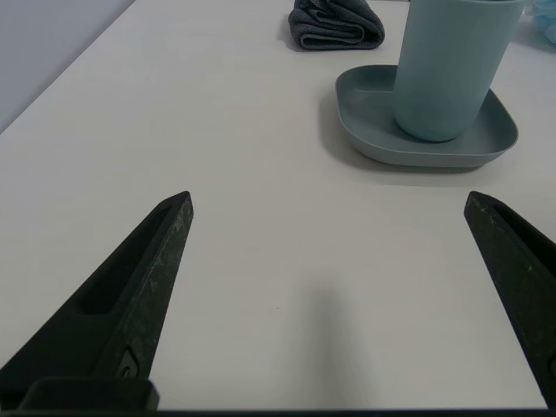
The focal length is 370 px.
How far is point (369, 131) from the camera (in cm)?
30.0
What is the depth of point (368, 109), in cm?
32.1
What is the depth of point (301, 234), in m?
0.228
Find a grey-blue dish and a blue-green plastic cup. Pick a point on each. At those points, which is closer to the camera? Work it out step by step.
Grey-blue dish: at (364, 86), depth ≈ 33.8 cm
Blue-green plastic cup: at (458, 30), depth ≈ 22.5 cm
Depths: 22.5 < 33.8
Answer: blue-green plastic cup
